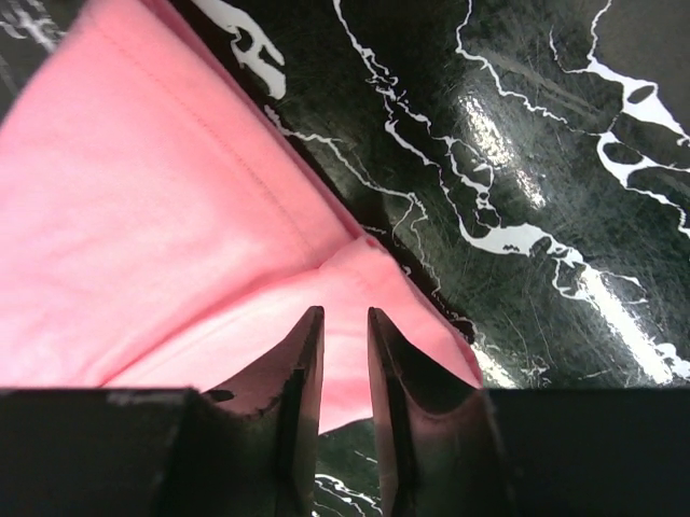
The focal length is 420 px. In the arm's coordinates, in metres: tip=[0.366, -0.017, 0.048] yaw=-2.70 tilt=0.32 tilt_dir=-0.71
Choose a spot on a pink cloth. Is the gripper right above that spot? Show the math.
Pink cloth: at (166, 228)
Going straight down, the gripper lands at: (356, 264)
Gap right in the picture ≈ -0.084 m
Gap up in the picture ≈ 0.010 m
Picture right, in the arm's axes = (cos(yaw), sin(yaw)) = (cos(-2.70), sin(-2.70)) = (-0.904, -0.427)
Picture up, in the arm's axes = (-sin(yaw), cos(yaw)) = (0.427, -0.904)
Move = gap right * picture right + gap up * picture up = -0.084 * (-0.904, -0.427) + 0.010 * (0.427, -0.904) = (0.080, 0.027) m
New position = tip + move = (0.366, -0.017) + (0.080, 0.027) = (0.446, 0.010) m
Distance to move = sqrt(0.080^2 + 0.027^2) = 0.084 m
Lined up (within 0.02 m)? 0.084 >= 0.02, so no
